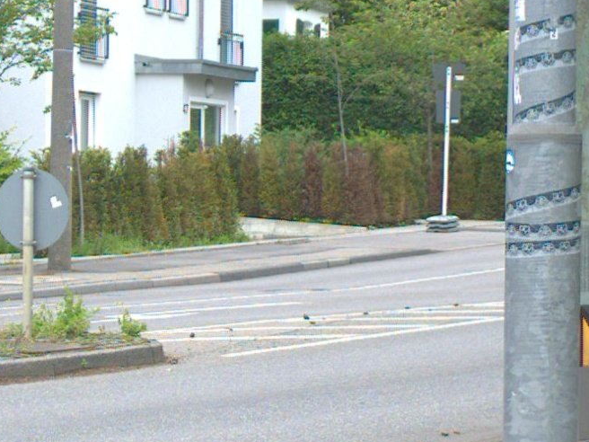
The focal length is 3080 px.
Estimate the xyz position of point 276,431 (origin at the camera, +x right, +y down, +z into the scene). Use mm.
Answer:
(-102, 1179, 17393)

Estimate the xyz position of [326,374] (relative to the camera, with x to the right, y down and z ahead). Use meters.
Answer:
(0.23, 1.07, 21.77)

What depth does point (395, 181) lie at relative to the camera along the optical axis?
57.4 m

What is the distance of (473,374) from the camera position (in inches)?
868

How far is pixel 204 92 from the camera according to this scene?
62643 millimetres

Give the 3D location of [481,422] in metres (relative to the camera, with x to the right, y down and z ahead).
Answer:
(1.10, 1.18, 18.16)

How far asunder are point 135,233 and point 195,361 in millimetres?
23457

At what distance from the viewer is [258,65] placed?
6379cm

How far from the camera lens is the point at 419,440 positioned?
55.5 feet

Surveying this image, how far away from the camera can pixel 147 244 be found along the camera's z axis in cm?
4423

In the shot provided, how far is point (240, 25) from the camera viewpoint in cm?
6717

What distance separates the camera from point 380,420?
1811 cm

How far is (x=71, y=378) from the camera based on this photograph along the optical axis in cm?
2075
